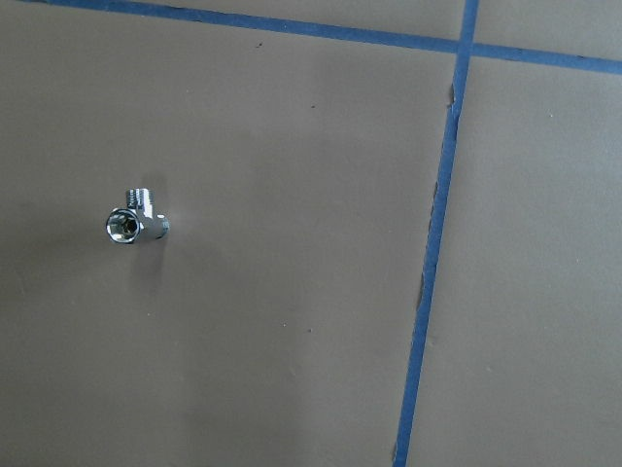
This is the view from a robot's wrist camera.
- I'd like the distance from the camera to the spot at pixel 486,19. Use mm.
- It's roughly 346 millimeters from the lens.
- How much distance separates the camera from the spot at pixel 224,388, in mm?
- Somewhere near 362 millimeters.
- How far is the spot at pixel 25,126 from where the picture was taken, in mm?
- 369 millimeters.
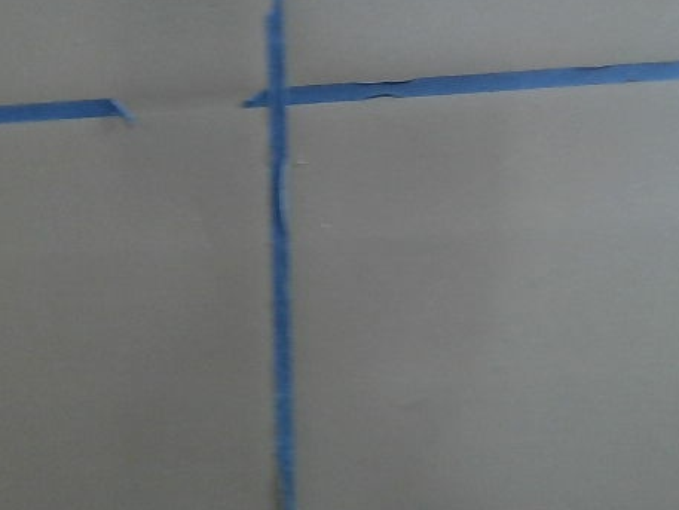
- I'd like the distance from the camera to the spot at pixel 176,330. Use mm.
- It's roughly 377 millimeters from the lens.
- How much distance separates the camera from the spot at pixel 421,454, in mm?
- Somewhere near 368 millimeters.
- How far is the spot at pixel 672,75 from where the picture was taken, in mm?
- 359 millimeters.
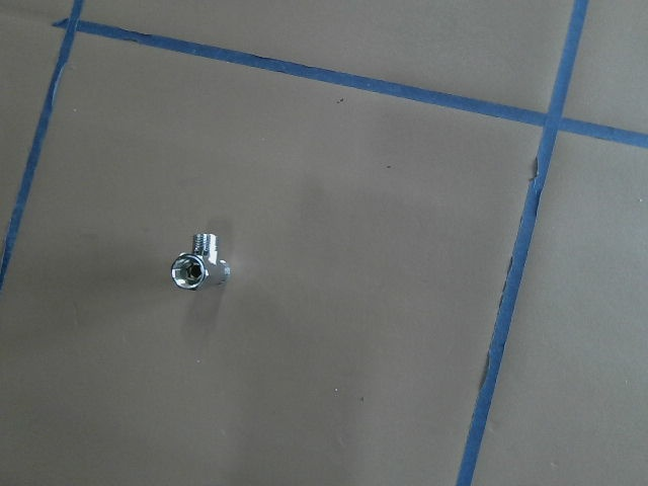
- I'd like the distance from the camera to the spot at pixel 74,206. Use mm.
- It's roughly 389 millimeters from the lens.
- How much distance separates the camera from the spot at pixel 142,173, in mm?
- Somewhere near 384 millimeters.
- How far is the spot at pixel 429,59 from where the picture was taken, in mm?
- 363 millimeters.
